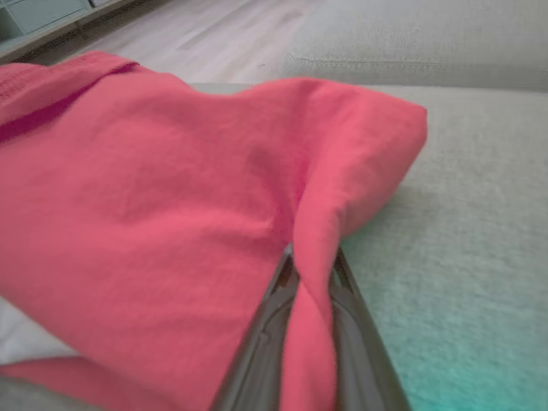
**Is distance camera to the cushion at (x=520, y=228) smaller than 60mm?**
Nope

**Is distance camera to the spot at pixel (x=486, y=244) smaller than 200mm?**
Yep

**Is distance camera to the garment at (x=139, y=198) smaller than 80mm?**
Nope

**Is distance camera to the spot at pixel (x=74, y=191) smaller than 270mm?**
Yep

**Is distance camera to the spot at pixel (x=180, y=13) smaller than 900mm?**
Nope

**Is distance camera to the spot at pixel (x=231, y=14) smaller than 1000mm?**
Nope

